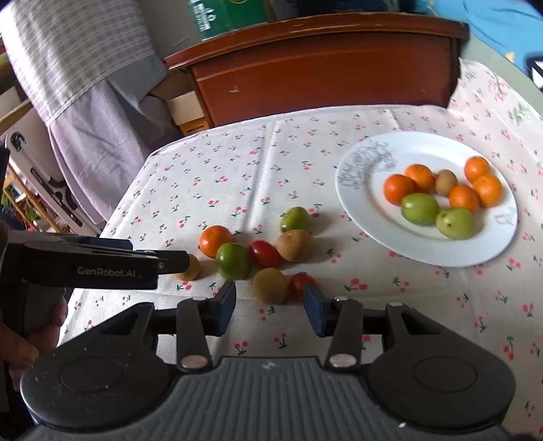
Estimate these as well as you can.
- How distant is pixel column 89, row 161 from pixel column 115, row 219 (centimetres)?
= 34
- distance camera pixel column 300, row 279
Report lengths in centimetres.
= 18
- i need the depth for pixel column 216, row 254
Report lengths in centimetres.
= 22
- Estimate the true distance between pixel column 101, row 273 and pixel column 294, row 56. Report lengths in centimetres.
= 37
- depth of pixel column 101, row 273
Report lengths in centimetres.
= 11
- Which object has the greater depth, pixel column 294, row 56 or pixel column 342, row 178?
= pixel column 294, row 56
